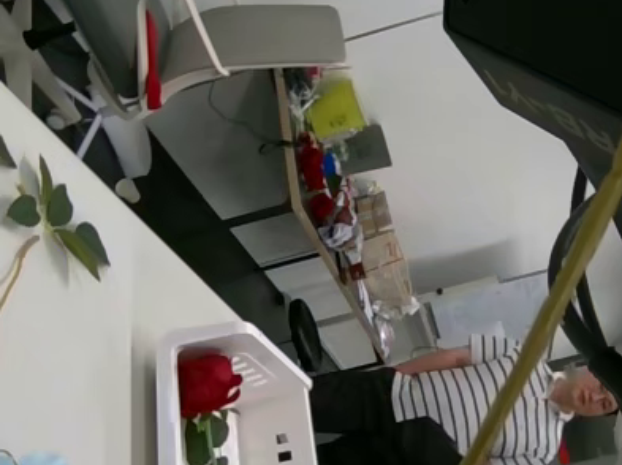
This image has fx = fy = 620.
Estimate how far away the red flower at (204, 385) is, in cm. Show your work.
True size: about 7.1 cm
Opposite edges: (179, 389), (242, 380)
Size in the image = sqrt((242 - 179)^2 + (389 - 380)^2) = 64 px
Depth = focal length * true size / size in the image = 620 * 7.1 / 64 = 68.8 cm
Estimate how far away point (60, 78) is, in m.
2.044
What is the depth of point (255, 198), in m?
3.239
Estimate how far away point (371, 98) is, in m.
2.716
